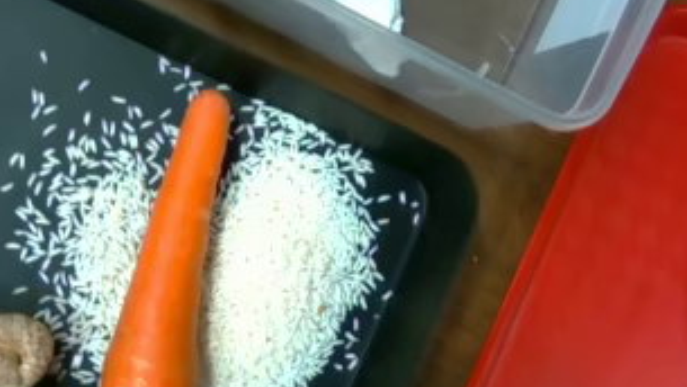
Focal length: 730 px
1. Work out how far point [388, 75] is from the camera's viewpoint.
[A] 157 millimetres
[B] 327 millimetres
[B] 327 millimetres
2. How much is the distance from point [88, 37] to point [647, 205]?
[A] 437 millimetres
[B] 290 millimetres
[B] 290 millimetres
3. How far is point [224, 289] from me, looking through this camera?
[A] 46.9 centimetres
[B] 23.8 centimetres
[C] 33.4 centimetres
[C] 33.4 centimetres
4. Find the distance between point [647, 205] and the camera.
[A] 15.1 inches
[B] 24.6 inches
[A] 15.1 inches
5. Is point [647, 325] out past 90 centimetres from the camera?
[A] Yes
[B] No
[B] No
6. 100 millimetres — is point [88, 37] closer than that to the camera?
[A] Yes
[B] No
[B] No
